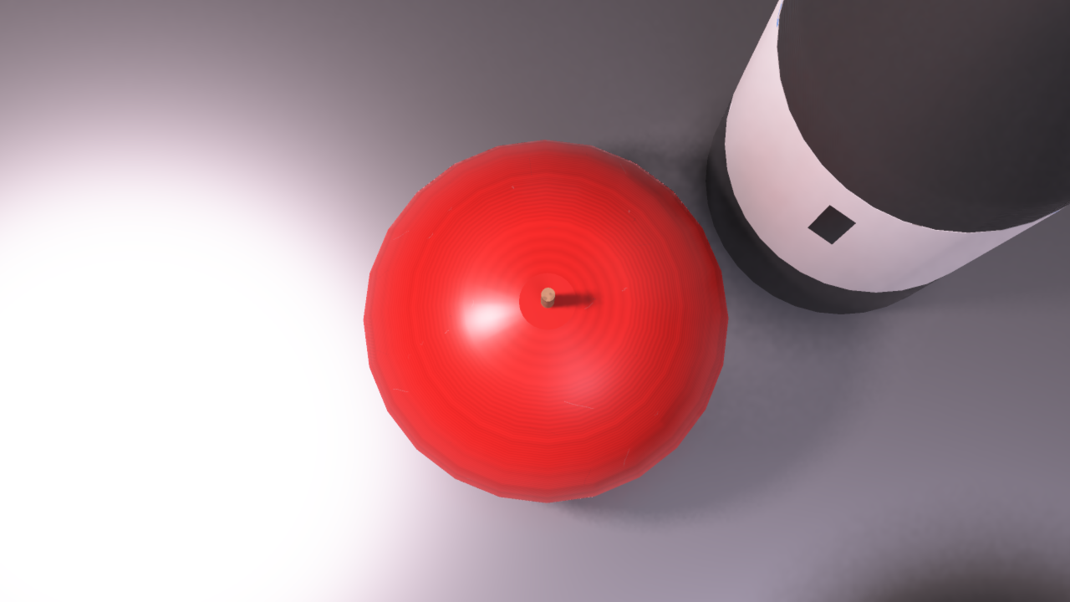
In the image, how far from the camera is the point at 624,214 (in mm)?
335

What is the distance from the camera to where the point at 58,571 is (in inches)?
15.25

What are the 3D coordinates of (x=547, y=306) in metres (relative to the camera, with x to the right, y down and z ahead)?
(0.002, 0.001, 0.324)

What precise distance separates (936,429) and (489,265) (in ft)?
0.40

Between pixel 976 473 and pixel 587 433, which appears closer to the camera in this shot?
pixel 587 433

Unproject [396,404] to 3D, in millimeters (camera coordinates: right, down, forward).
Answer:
(-27, 20, 344)

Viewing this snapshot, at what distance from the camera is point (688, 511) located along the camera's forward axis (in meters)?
0.39

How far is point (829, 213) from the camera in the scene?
0.30 metres

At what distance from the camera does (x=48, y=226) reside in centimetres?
39.7

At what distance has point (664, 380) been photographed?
334 mm

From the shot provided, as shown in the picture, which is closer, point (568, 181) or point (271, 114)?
point (568, 181)

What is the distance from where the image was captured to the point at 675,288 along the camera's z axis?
1.097 feet

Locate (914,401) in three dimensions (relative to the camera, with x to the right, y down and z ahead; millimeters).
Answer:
(84, 22, 393)

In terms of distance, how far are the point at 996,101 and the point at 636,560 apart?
0.18 m

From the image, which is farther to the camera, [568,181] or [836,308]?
[836,308]

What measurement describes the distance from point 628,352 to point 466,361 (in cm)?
3.0

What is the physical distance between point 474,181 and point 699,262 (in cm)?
4.6

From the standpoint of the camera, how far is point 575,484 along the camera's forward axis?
34.2 centimetres

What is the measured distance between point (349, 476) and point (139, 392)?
50mm

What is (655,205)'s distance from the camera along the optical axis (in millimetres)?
341

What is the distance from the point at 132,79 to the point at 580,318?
13.5cm
